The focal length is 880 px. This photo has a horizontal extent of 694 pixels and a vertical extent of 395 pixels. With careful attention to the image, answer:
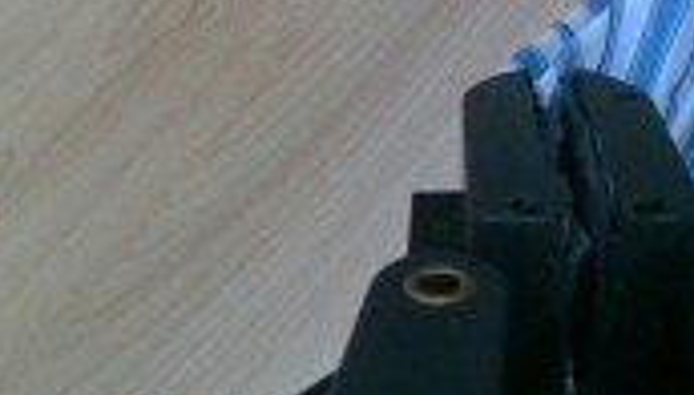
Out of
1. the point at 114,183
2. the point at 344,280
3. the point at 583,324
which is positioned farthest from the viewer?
the point at 114,183

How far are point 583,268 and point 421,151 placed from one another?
0.152 m

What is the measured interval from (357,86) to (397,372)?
18.6 centimetres

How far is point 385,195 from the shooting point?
234 millimetres

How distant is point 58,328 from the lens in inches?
9.56

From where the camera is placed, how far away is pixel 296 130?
24.5cm

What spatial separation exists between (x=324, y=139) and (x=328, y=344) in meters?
0.055

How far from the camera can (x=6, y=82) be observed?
0.879ft

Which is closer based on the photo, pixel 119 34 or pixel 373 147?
pixel 373 147

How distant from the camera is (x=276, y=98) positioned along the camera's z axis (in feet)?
0.817

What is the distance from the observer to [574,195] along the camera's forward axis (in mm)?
90

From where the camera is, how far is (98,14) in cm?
26.9

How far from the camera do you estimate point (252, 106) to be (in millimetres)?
250

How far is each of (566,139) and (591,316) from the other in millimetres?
22

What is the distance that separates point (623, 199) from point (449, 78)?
0.169 metres

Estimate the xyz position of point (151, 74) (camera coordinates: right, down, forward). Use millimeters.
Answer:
(-56, -36, 259)

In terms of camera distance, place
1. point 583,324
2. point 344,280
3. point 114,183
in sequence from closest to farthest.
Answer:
1. point 583,324
2. point 344,280
3. point 114,183

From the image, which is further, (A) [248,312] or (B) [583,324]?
(A) [248,312]

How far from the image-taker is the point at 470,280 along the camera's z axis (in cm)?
7.3

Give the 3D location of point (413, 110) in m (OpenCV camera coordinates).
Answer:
(0.019, -0.024, 0.239)

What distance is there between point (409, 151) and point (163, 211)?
0.224 feet

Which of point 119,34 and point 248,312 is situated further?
point 119,34

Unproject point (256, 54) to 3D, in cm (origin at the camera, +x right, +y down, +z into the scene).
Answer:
(-2.6, -4.1, 25.4)
